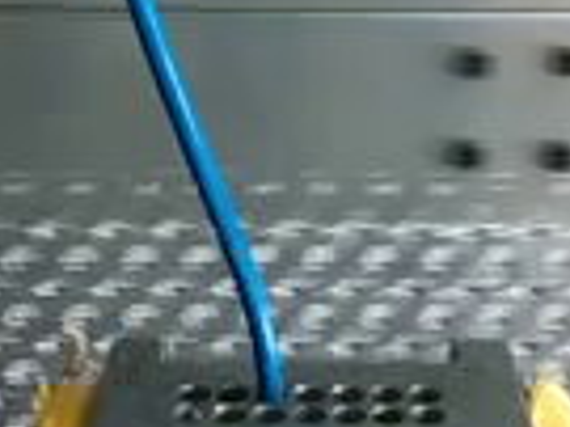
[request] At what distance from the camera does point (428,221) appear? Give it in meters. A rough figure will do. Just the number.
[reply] 0.42
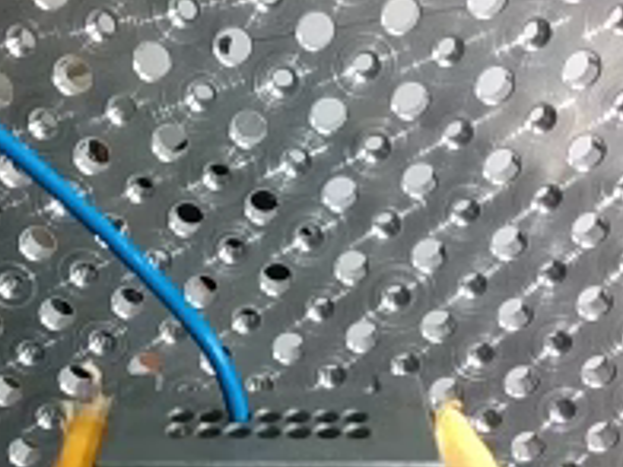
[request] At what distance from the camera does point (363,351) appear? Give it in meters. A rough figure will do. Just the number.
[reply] 0.26
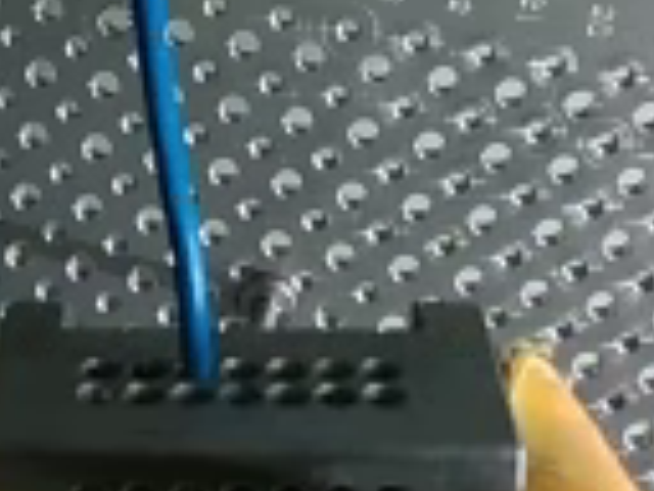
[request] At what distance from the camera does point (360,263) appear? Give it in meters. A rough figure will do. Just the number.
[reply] 0.47
